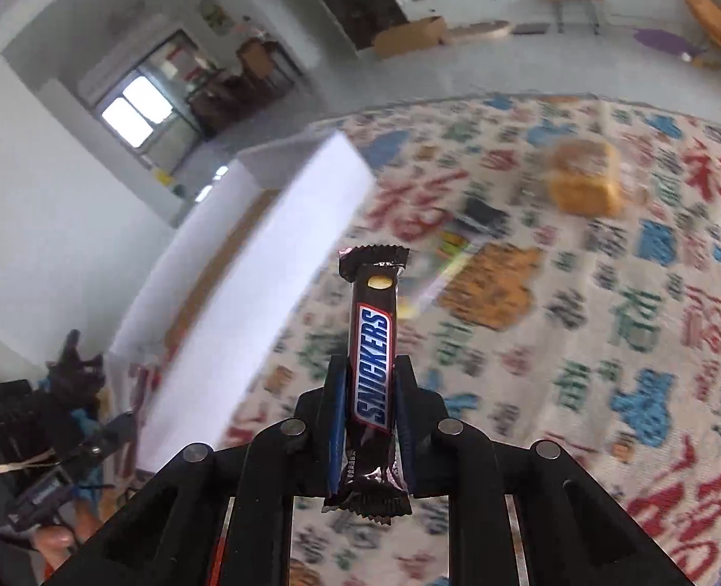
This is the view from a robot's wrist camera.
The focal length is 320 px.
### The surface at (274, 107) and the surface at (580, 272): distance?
It comes to 396.6 centimeters.

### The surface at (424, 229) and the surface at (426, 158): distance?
It comes to 13.8 centimeters.

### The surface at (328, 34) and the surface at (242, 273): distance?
It comes to 434.3 centimeters.

